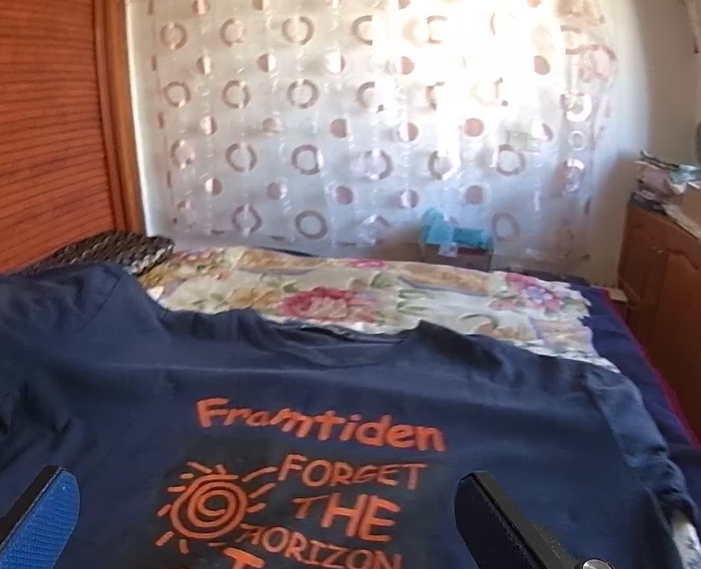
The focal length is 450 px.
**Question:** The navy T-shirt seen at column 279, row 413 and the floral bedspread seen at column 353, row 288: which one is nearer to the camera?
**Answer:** the navy T-shirt

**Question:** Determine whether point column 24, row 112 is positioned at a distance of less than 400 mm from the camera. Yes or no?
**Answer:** no

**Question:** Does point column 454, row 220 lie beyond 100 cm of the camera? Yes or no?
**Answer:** yes

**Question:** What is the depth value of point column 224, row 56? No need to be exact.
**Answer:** 192 cm

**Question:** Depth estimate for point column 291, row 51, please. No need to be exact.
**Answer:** 190 cm

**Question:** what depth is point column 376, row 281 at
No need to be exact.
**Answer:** 135 cm

